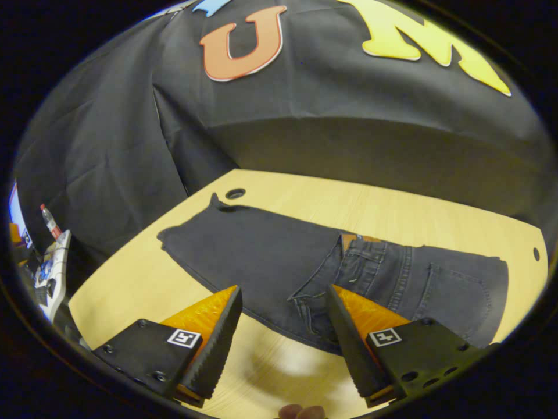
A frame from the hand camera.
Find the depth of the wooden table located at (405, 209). 32.1 cm
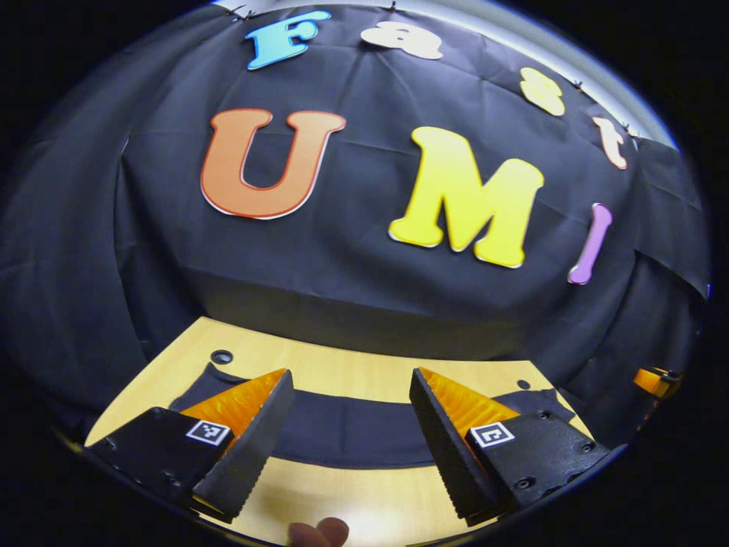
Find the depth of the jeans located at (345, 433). 32.8 cm
